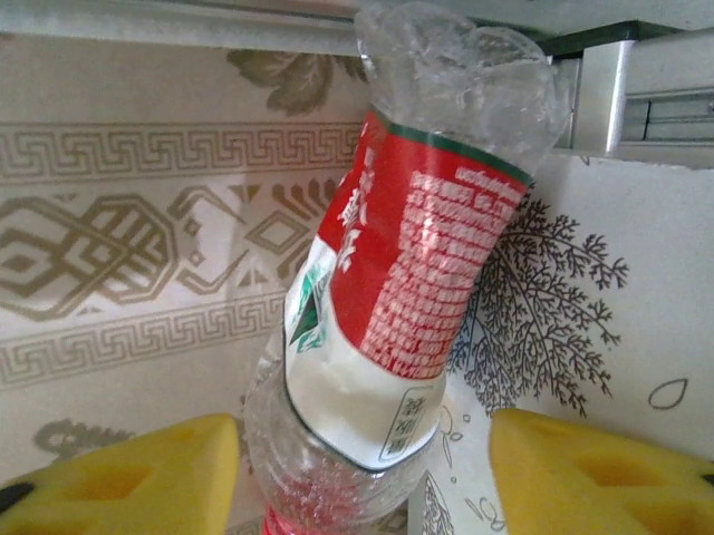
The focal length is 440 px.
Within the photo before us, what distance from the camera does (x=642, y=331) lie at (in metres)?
0.07

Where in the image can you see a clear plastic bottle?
(413, 256)

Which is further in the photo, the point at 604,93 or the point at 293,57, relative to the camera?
the point at 293,57

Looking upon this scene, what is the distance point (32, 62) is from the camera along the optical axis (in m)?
0.10

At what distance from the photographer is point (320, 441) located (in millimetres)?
90

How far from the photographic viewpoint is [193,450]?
0.238 feet

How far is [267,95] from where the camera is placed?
0.12 m

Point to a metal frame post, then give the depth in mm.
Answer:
(608, 89), 87 mm

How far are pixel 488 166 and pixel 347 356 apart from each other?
41 millimetres

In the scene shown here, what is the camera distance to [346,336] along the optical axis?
8.1cm

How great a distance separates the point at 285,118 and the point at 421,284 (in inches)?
3.25

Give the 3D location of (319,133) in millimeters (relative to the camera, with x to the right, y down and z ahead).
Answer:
(-13, -42, 135)

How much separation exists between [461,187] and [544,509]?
2.10 inches

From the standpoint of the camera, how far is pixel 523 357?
3.81 inches

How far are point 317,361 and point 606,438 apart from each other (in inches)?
2.15

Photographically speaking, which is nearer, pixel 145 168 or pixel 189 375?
pixel 145 168

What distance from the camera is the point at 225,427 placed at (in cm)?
8.6

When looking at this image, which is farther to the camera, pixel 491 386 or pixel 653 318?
pixel 491 386

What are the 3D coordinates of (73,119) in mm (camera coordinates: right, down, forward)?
(-70, -36, 105)
